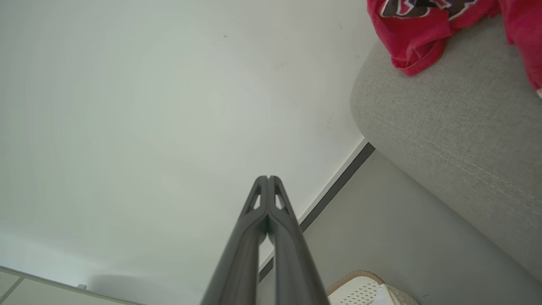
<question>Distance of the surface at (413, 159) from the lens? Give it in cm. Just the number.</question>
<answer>25.9</answer>
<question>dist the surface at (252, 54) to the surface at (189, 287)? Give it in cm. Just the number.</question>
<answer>106.5</answer>
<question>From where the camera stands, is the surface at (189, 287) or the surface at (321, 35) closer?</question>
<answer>surface at (321, 35)</answer>
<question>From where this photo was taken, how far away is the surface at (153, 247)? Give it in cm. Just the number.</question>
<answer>86.3</answer>
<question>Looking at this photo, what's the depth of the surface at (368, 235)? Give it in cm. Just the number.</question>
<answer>62.4</answer>
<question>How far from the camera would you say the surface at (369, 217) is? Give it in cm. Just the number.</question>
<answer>64.8</answer>
